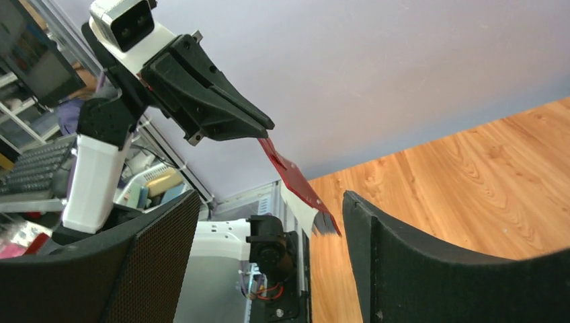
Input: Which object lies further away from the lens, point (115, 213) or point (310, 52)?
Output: Point (310, 52)
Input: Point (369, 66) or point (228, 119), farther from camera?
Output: Point (369, 66)
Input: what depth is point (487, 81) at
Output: 65.7 centimetres
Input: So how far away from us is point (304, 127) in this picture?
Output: 75.5 centimetres
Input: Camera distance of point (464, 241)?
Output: 50.0 centimetres
